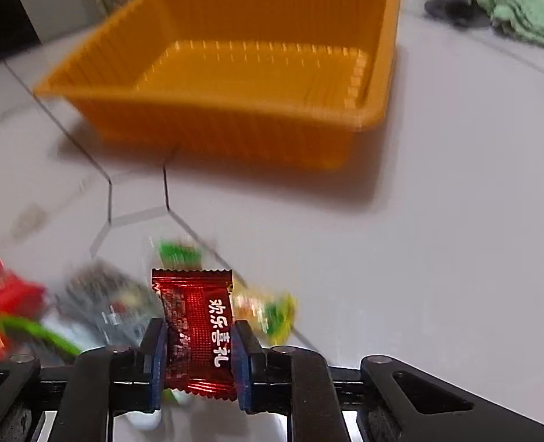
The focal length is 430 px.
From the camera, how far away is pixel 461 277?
0.244 metres

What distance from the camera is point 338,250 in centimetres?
26.5

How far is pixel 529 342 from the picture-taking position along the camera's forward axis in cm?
21.2

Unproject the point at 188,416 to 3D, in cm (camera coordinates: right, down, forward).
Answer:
(-4.1, 10.3, 21.0)

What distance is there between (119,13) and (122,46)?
0.041m

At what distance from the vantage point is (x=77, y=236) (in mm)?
295

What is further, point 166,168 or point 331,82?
point 331,82

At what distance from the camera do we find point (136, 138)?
0.355 metres

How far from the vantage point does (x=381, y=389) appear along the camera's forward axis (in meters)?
0.080

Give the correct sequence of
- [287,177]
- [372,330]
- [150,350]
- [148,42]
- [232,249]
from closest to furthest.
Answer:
[150,350], [372,330], [232,249], [287,177], [148,42]

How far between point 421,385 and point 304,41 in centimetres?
38.9

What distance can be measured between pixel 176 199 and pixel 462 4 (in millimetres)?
424

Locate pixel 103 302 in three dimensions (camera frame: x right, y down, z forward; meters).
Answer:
(-0.092, 0.045, 0.224)

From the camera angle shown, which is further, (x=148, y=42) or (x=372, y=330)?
(x=148, y=42)

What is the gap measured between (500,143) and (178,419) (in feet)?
0.980

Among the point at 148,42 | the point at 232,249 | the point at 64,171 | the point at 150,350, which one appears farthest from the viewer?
the point at 148,42

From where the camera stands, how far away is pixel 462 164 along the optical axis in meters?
0.298

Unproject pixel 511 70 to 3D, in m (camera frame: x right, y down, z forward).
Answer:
(0.242, -0.145, 0.366)

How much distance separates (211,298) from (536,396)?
0.188 m

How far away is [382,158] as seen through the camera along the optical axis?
12.21 inches

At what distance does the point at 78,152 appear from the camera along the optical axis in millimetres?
357

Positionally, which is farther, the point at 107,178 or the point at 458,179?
the point at 107,178

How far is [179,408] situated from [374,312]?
0.391 ft
